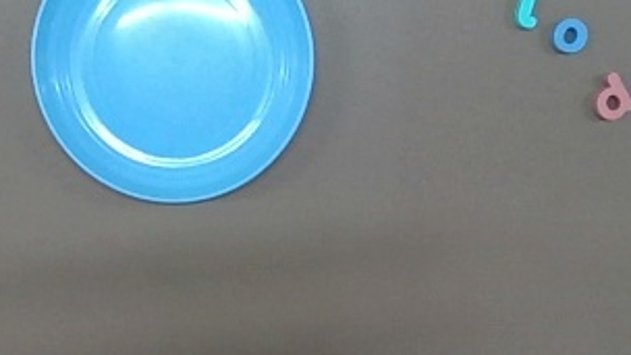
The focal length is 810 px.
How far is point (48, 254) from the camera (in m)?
0.616
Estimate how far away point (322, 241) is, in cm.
62.0
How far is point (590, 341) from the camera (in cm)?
64.2
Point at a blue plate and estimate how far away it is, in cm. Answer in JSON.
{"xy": [173, 44], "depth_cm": 58.1}
